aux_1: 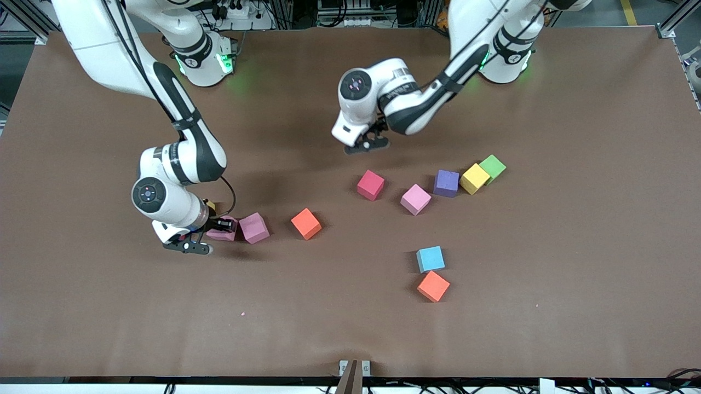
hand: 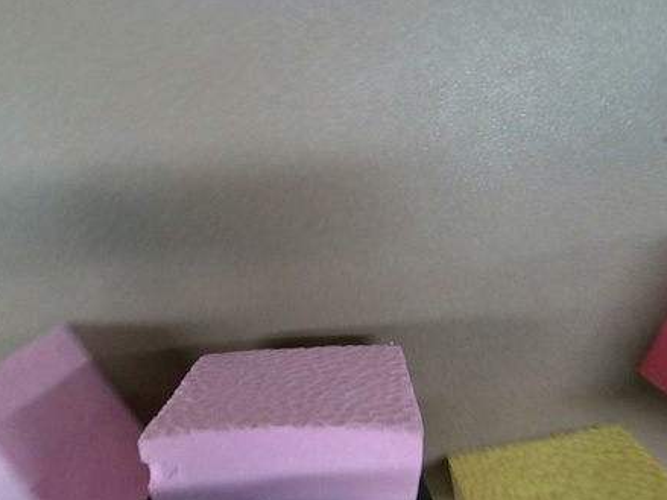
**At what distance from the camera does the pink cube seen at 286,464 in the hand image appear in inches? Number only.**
5.0

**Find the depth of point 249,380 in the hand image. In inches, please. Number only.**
6.0

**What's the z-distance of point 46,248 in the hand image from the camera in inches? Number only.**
7.6

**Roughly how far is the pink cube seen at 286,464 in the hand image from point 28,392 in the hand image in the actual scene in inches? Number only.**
3.5

